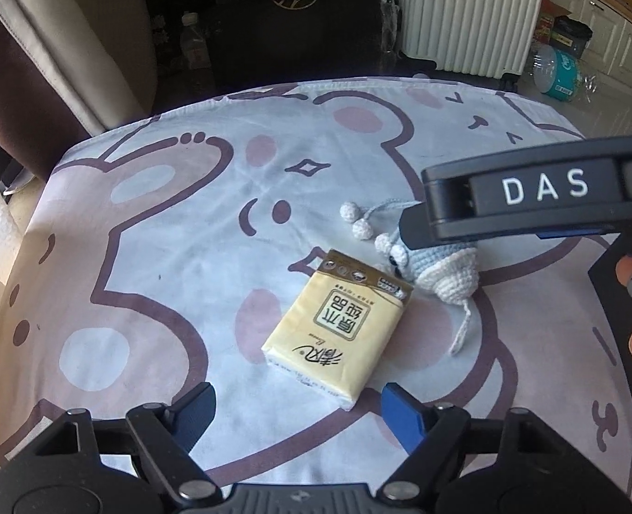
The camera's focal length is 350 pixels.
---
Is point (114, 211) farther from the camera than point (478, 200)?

Yep.

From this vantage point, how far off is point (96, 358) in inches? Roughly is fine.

Roughly 8 inches.

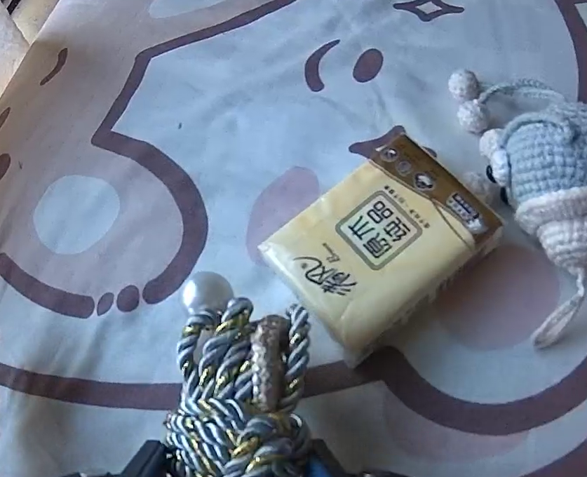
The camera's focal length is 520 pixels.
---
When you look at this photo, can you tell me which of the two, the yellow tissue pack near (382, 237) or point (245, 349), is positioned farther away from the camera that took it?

The yellow tissue pack near (382, 237).

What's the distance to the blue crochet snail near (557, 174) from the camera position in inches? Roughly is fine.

Roughly 6 inches.

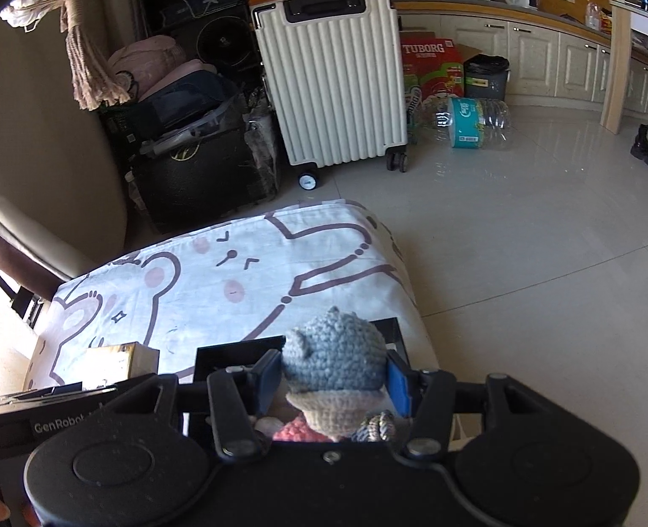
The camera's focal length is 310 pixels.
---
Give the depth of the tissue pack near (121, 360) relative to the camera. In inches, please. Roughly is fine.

Roughly 7 inches.

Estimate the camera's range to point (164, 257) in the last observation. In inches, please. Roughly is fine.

Roughly 20 inches.

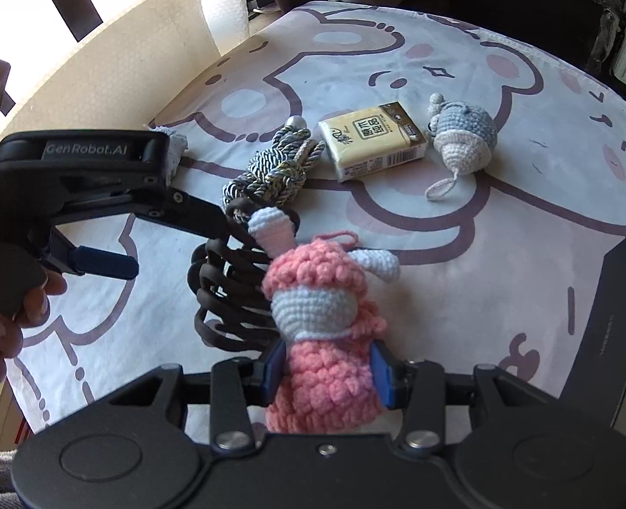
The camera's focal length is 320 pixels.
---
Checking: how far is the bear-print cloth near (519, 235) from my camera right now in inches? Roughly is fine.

Roughly 8 inches.

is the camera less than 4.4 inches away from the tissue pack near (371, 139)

Nope.

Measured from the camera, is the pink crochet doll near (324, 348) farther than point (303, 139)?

Nope.

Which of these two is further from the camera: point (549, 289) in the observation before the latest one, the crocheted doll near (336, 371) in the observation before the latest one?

Point (549, 289) in the observation before the latest one.

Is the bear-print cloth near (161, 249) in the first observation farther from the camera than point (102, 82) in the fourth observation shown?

Nope.

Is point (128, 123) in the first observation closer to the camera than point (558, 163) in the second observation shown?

Nope.

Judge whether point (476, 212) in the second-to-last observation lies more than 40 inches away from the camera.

Nope.

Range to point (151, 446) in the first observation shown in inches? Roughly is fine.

Roughly 3 inches.

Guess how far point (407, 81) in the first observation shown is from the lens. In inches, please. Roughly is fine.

Roughly 15 inches.

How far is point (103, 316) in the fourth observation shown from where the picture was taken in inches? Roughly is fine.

Roughly 10 inches.

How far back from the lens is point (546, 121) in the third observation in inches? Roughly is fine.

Roughly 41 inches.

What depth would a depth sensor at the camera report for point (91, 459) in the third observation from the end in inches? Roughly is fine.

Roughly 8 inches.

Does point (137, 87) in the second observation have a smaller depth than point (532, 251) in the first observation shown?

Nope.

